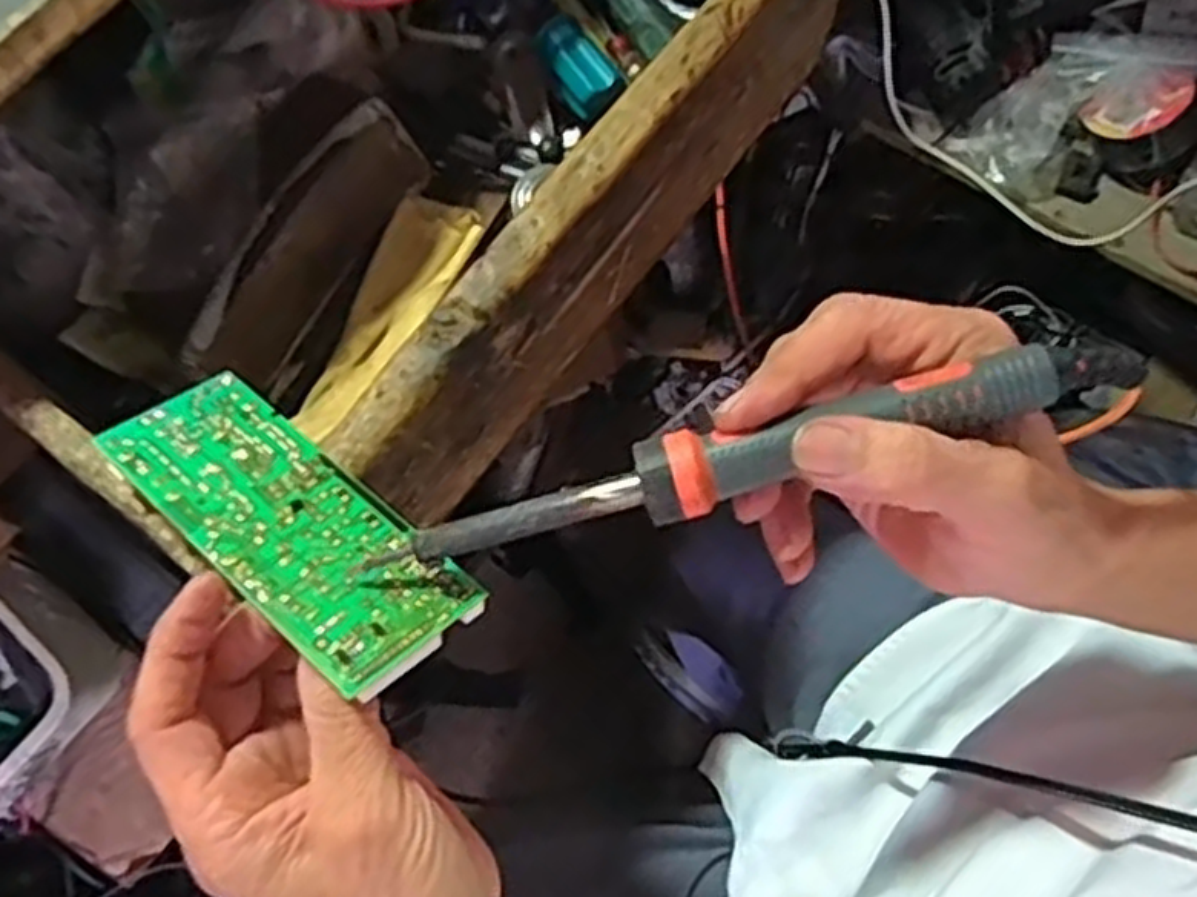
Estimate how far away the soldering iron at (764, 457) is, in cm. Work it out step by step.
Edge pixels: (356, 570), (1122, 349)
Physical span parallel to the image plane ≈ 23.6 cm
Apparent span = sqrt((1122 - 356)^2 + (570 - 349)^2) = 797 px
Focal length ≈ 1050 px
Distance from the camera = focal length * physical span / apparent span = 1050 * 23.6 / 797 = 31.1 cm
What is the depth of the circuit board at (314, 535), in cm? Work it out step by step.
Edge pixels: (164, 400), (429, 657)
Physical span parallel to the image plane ≈ 12.3 cm
Apparent span = sqrt((429 - 164)^2 + (657 - 400)^2) = 369 px
Distance from the camera = focal length * physical span / apparent span = 1050 * 12.3 / 369 = 35.0 cm
